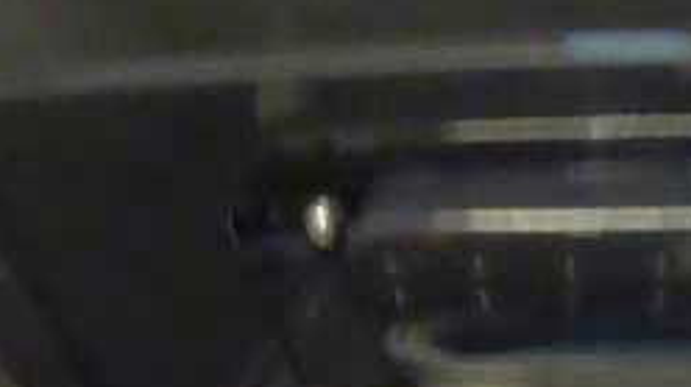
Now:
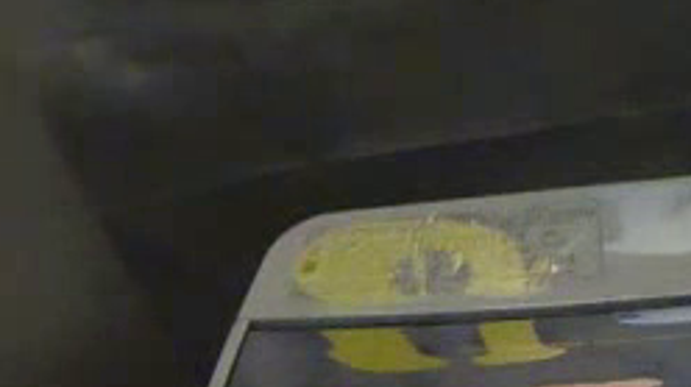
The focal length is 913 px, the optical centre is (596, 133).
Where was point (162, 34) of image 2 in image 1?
[144, 89]
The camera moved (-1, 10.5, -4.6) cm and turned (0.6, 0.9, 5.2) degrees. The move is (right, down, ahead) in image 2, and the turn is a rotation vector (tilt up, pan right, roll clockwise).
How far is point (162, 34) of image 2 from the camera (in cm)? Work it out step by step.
Same point in image 1: (144, 89)
Lens distortion: too large to triangulate
Estimated depth: about 77.4 cm
